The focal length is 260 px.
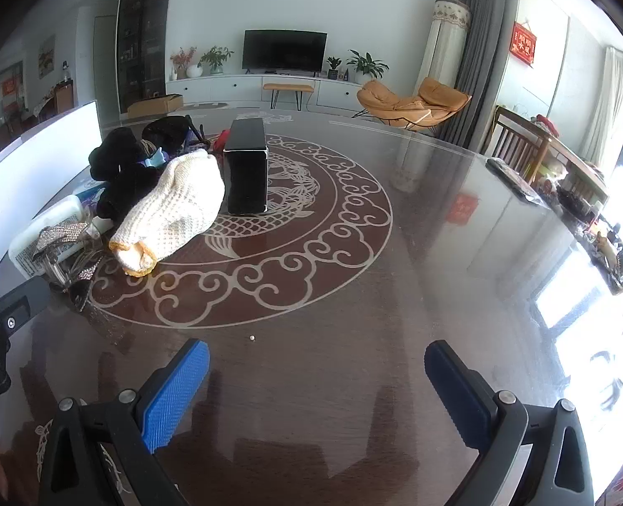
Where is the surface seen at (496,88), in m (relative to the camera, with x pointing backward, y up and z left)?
(-1.441, 1.463, -1.589)

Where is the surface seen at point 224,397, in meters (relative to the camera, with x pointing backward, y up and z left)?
(-0.106, -0.070, 0.043)

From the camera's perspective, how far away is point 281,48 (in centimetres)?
208.4

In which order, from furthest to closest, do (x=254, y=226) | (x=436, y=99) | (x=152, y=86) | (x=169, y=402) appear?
(x=152, y=86), (x=436, y=99), (x=254, y=226), (x=169, y=402)

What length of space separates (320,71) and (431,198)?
8.996 feet

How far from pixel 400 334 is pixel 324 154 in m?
0.258

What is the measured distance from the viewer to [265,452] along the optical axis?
0.089m

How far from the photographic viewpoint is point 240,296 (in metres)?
0.151

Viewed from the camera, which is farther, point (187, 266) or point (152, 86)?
point (152, 86)

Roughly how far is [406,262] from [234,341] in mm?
138

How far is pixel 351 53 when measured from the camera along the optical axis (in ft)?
6.840

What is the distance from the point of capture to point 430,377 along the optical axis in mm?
95

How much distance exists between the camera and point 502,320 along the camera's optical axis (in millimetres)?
158

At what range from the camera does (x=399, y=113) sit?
1.527 m

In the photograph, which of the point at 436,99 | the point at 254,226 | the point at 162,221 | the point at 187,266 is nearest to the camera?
the point at 162,221

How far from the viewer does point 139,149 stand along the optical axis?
0.588 feet

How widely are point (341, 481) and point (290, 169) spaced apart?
0.283 m

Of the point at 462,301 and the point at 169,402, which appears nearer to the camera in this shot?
the point at 169,402

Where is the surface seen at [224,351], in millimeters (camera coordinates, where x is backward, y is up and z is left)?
(-124, -52, 46)

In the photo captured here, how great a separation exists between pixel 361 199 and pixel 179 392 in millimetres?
227

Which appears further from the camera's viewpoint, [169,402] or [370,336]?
[370,336]

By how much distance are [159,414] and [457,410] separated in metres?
0.101

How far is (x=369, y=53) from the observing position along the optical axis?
205.9 cm
